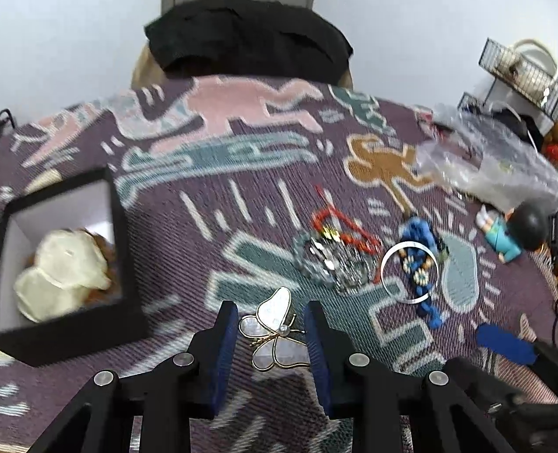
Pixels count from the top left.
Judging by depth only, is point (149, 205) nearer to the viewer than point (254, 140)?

Yes

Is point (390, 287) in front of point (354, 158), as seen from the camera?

Yes

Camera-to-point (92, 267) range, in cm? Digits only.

14.4

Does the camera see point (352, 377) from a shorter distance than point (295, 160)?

Yes

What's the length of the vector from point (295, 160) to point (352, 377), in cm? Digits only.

25.6

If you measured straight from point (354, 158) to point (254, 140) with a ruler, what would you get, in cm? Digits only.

12.7

